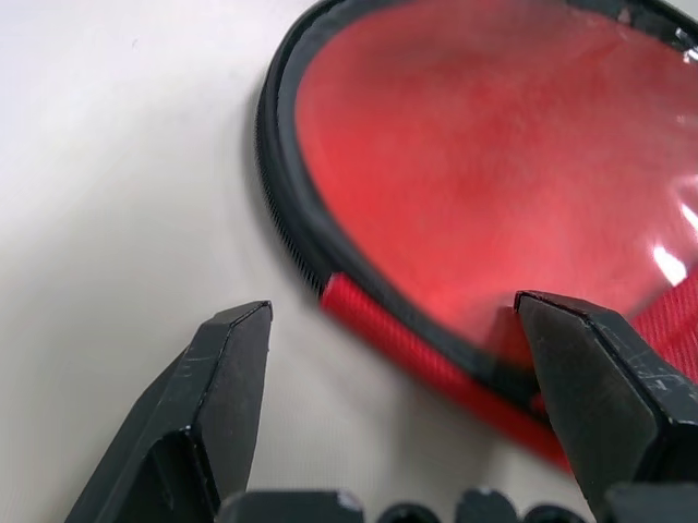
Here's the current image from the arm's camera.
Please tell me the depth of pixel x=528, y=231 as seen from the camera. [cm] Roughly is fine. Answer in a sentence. The camera is 12 centimetres from pixel x=528, y=231.
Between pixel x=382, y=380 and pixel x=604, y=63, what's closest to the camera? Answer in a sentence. Pixel x=382, y=380 is closer.
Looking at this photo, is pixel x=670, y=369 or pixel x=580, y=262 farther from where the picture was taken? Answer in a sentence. Pixel x=580, y=262 lies farther out.
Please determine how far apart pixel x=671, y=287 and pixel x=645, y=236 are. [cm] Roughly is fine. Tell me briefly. ~2 centimetres
